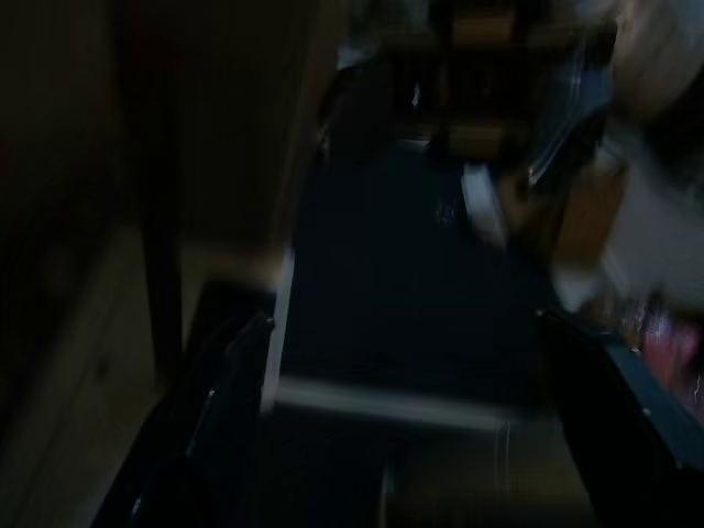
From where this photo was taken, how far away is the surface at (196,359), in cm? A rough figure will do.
8 centimeters
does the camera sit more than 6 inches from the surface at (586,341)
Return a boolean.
false
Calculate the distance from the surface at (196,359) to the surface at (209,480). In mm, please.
21 millimeters
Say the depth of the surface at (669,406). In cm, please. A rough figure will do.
7 centimeters
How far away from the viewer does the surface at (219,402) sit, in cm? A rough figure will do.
7 centimeters
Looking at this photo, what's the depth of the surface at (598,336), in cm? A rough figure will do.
9 centimeters
